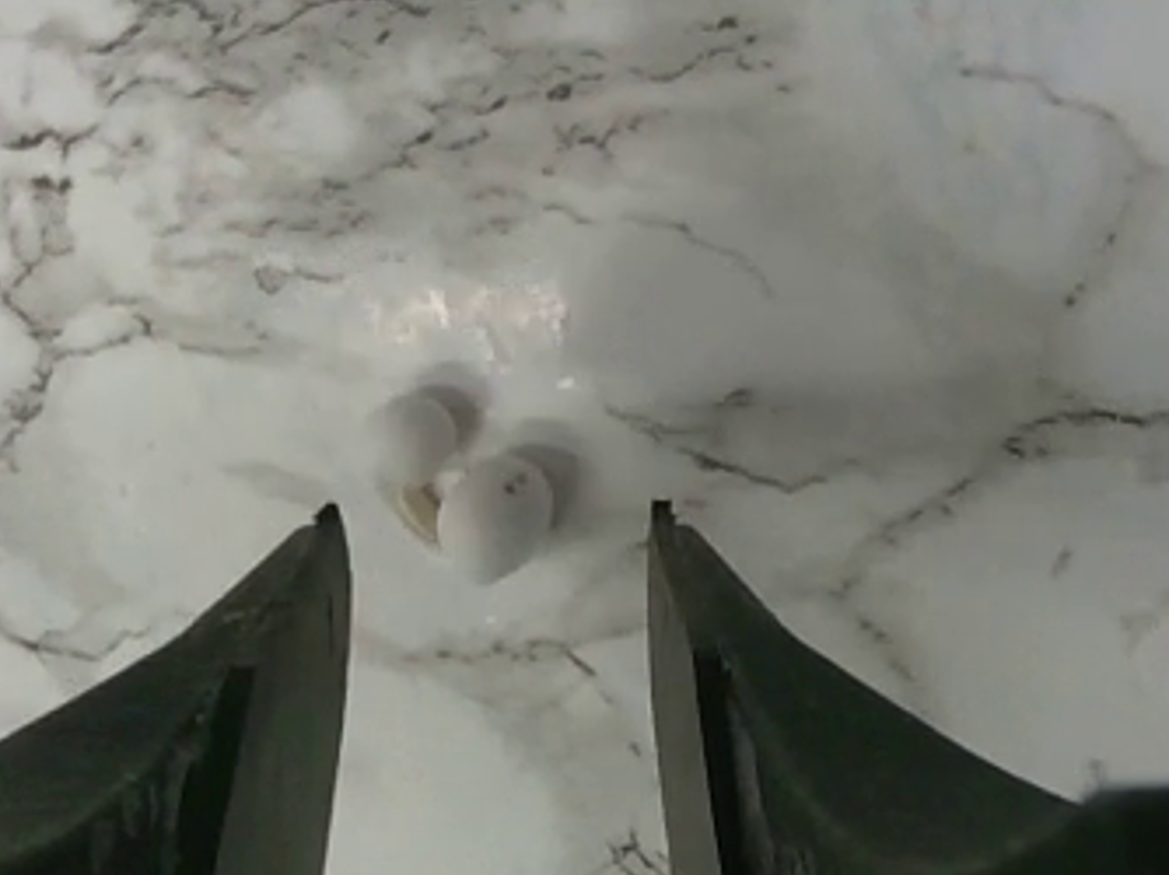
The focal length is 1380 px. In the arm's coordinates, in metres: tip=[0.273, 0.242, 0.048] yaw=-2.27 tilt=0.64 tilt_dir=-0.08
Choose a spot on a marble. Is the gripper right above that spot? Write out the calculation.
Marble: at (1069, 180)
Spot straight below the gripper: (610, 446)
Gap right in the picture ≈ 0.052 m
Gap up in the picture ≈ 0.038 m
Picture right, in the arm's axes = (cos(yaw), sin(yaw)) = (cos(-2.27), sin(-2.27)) = (-0.644, -0.765)
Picture up, in the arm's axes = (-sin(yaw), cos(yaw)) = (0.765, -0.644)
Move = gap right × picture right + gap up × picture up = 0.052 × (-0.644, -0.765) + 0.038 × (0.765, -0.644) = (-0.004, -0.064) m
Target = tip + move = (0.273, 0.242) + (-0.004, -0.064) = (0.269, 0.178) m
Distance to move = √((-0.004)² + (-0.064)²) = 0.064 m
Lined up (within 0.02 m)? 0.064 ≥ 0.02, so no
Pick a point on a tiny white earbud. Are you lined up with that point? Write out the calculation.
Tiny white earbud: at (498, 512)
Spot straight below the gripper: (610, 446)
Gap right in the picture ≈ -0.013 m
Gap up in the picture ≈ -0.010 m
Picture right, in the arm's axes = (cos(yaw), sin(yaw)) = (cos(-2.27), sin(-2.27)) = (-0.644, -0.765)
Picture up, in the arm's axes = (-sin(yaw), cos(yaw)) = (0.765, -0.644)
Move = gap right × picture right + gap up × picture up = -0.013 × (-0.644, -0.765) + (-0.010) × (0.765, -0.644) = (0.001, 0.016) m
Target = tip + move = (0.273, 0.242) + (0.001, 0.016) = (0.274, 0.258) m
Distance to move = √(0.001² + 0.016²) = 0.016 m
Lined up (within 0.02 m)? 0.016 < 0.02, so yes
